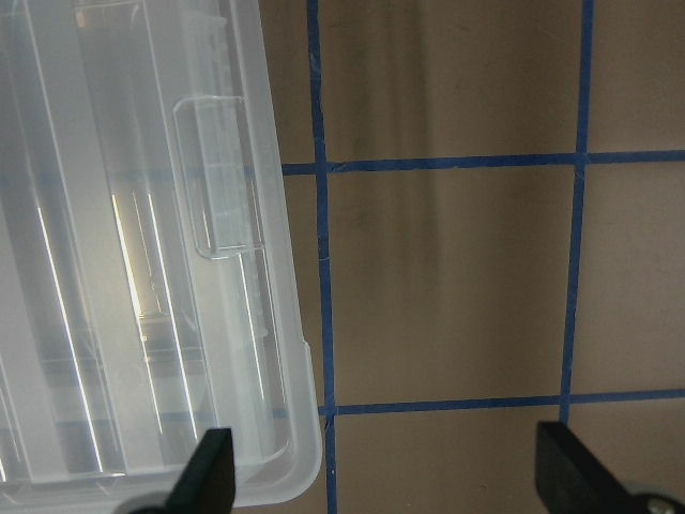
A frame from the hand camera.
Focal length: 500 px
1. Length of the straight line joining the surface at 278,137 and the surface at 667,468? Tell me briefly.
Approximately 52.3 centimeters.
2. How far back from the lens is the surface at 666,26? Answer in a sentence.
That's 43.1 centimeters.
3. Which one is less deep in the scene, the surface at 667,468 or the surface at 389,148? Answer in a sentence.
The surface at 389,148 is closer to the camera.
4. Estimate the camera's range to the surface at 501,34. Tell me briefly.
Depth: 42.9 centimeters.
5. Estimate the distance from the camera to the surface at 278,137. Tell me briefly.
Somewhere near 44.1 centimeters.
6. What distance separates the surface at 598,129 from the camera? Answer in a sentence.
That's 44.8 centimeters.
7. Estimate the camera's range to the surface at 469,125. Answer in a sentence.
It's roughly 44.4 centimeters from the lens.
